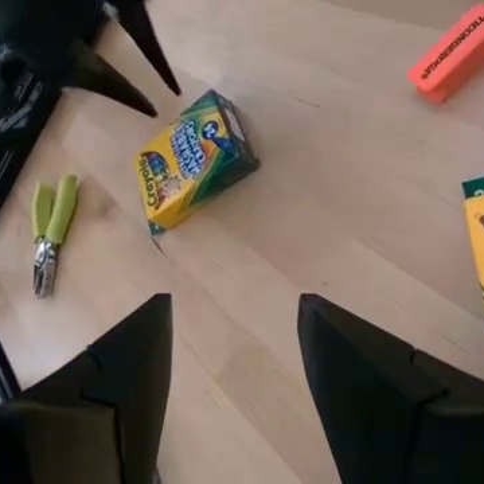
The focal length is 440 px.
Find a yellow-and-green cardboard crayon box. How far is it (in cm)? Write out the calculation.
Pixel: (196, 159)
Opposite edges: (141, 194), (240, 124)
Apparent size = √((240 - 141)² + (194 - 124)²) = 121 px
Physical size ≈ 10.3 cm
Depth = focal length × physical size / apparent size = 440 × 10.3 / 121 = 37.5 cm
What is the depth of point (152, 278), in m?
0.388
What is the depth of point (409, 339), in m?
0.249
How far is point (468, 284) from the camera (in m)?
0.237
